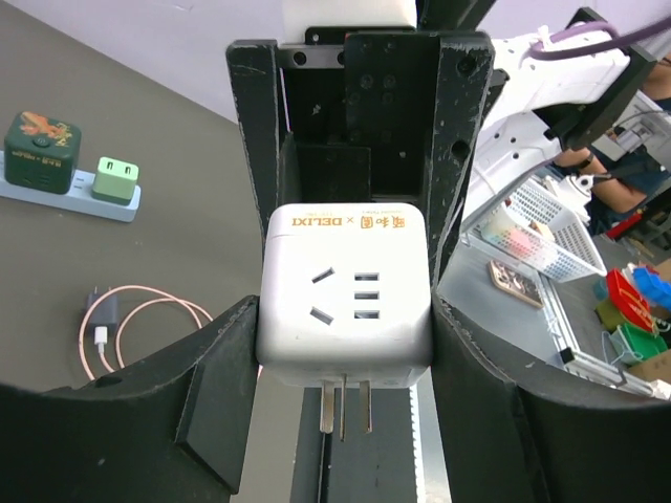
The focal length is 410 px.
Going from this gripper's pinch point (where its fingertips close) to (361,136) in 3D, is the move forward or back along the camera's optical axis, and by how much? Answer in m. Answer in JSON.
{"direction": "forward", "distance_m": 0.047}

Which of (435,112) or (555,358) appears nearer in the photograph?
(435,112)

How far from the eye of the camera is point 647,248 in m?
4.19

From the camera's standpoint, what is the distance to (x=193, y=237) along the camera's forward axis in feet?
1.77

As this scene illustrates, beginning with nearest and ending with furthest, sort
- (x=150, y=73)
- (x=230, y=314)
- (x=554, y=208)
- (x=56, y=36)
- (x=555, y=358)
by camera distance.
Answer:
(x=230, y=314), (x=56, y=36), (x=150, y=73), (x=555, y=358), (x=554, y=208)

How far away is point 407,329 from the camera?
0.12 m

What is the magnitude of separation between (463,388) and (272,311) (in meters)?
0.06

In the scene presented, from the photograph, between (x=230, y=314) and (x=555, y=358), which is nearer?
(x=230, y=314)

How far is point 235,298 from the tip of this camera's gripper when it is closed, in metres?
0.39

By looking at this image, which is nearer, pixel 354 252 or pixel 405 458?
pixel 354 252

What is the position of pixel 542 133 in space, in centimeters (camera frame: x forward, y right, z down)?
(47.1, 23.4, -13.8)

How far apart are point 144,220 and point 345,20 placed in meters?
0.42

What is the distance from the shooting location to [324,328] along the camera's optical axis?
0.413 feet

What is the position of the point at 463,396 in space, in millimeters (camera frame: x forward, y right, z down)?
(97, 29, 34)

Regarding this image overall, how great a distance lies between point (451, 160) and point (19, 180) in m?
0.45

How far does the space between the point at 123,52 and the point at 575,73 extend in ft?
2.36

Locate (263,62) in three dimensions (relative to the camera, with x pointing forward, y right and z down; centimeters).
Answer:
(17.0, -3.2, -8.0)

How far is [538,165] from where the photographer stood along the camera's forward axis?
49.0cm

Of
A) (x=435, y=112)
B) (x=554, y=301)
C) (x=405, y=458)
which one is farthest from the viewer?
(x=554, y=301)

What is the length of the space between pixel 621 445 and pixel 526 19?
0.86 meters

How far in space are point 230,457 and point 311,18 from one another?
173 millimetres

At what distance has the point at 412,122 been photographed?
0.618 feet

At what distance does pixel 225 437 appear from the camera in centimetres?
10.3

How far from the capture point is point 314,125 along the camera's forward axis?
20.2 cm

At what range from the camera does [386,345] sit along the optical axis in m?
0.12

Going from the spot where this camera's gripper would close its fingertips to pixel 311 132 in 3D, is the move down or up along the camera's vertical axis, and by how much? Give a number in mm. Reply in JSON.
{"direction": "up", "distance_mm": 79}

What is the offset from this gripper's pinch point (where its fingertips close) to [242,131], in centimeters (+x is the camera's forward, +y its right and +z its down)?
(3.2, -4.5, -7.3)
